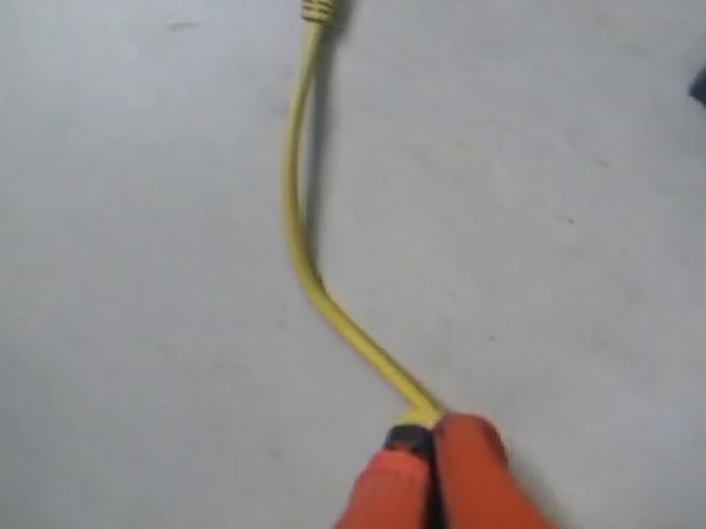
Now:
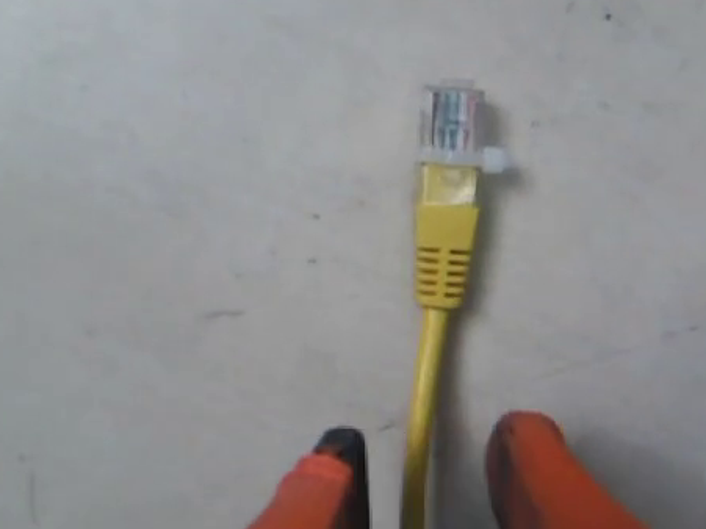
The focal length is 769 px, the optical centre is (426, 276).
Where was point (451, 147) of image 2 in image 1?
out of view
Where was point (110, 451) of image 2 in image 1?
[123, 113]
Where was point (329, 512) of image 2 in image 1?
on the gripper
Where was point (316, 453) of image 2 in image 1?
on the gripper
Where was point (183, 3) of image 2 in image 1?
out of view
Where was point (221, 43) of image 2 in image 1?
out of view
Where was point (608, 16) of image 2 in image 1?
out of view
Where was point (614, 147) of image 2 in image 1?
out of view
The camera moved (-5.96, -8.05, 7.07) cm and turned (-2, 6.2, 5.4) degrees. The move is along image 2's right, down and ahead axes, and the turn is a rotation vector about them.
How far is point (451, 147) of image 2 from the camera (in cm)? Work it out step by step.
Match in image 1: out of view, so can't triangulate
Depth by eye ≈ 13.5 cm
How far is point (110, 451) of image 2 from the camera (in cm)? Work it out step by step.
Match in image 1: (123, 113)
Lens distortion: small
With the camera's turn undone = (123, 113) rotated by (2, -6.2, -5.4) degrees = (3, 111)
Shift in y = 111 - 451 = -340 px
Pixels from centre = 111 - 276 = -165 px
Depth = (focal length · move down - pixels from centre · move ahead) / shift = (769 · (-8.05) - (-165) · 7.07) / (-340) = (-6190.45 - (-1166.55)) / (-340) = -5023.9 / (-340) = 14.8 cm
